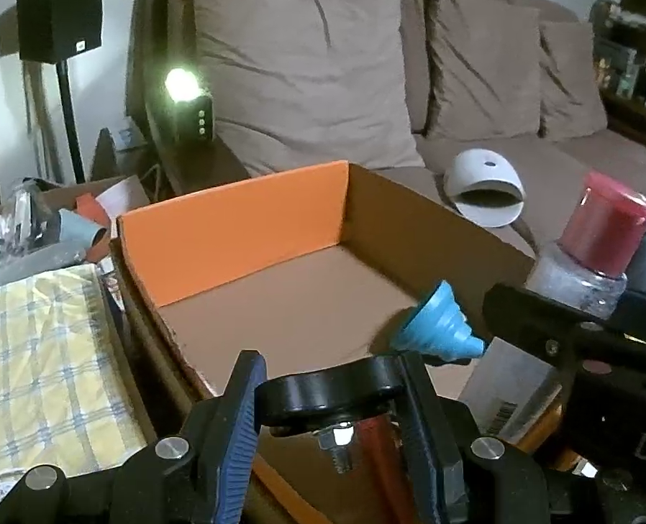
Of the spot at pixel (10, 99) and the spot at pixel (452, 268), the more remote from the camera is the spot at pixel (10, 99).
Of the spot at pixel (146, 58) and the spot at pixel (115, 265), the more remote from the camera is the spot at pixel (146, 58).
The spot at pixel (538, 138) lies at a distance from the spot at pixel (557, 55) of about 36.0 cm.
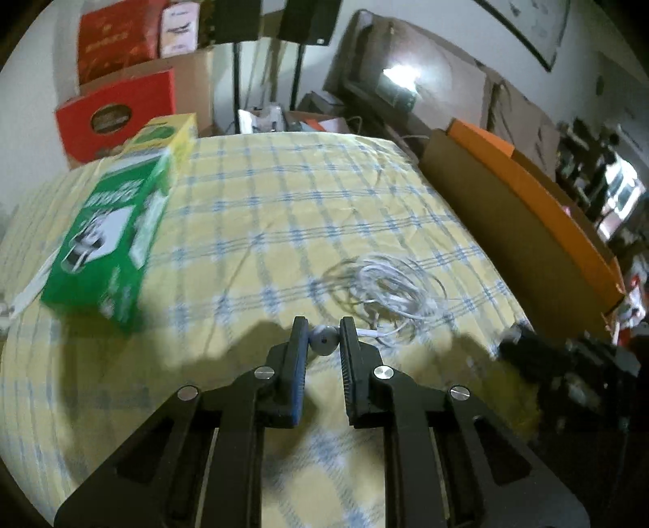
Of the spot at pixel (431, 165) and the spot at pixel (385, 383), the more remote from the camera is the spot at pixel (431, 165).
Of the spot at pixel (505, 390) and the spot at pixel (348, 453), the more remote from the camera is the spot at pixel (505, 390).
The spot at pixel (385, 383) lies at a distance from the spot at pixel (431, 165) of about 30.6 cm.
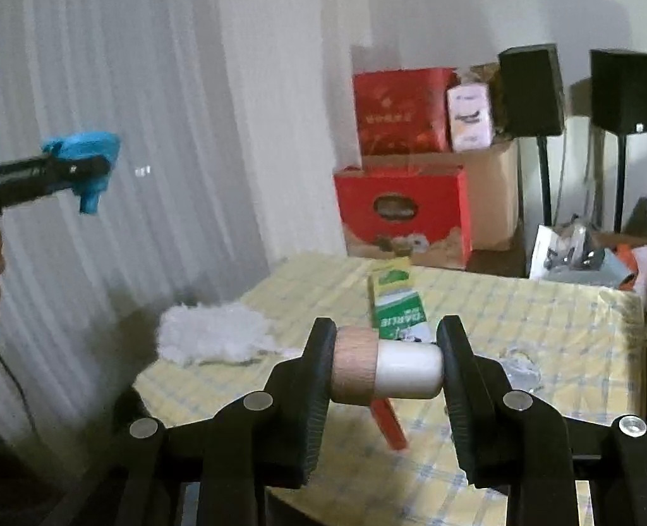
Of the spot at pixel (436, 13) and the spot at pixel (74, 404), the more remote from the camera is the spot at pixel (436, 13).
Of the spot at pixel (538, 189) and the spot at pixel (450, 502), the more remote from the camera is the spot at pixel (538, 189).
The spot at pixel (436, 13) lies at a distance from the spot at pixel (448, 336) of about 128.5 cm.
